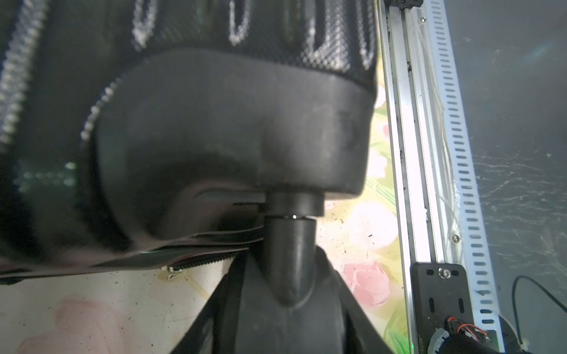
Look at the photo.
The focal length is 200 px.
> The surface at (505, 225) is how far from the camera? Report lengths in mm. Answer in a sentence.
Measured from the camera, the surface at (505, 225) is 292 mm away.
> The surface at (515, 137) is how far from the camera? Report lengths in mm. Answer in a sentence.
Measured from the camera, the surface at (515, 137) is 331 mm away.
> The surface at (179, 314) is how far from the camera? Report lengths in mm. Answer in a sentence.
Measured from the camera, the surface at (179, 314) is 214 mm away.
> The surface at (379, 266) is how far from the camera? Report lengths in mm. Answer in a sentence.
Measured from the camera, the surface at (379, 266) is 260 mm away.
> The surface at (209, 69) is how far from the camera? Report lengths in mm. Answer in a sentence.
Measured from the camera, the surface at (209, 69) is 49 mm away.
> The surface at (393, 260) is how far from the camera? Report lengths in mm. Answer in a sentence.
Measured from the camera, the surface at (393, 260) is 264 mm away.
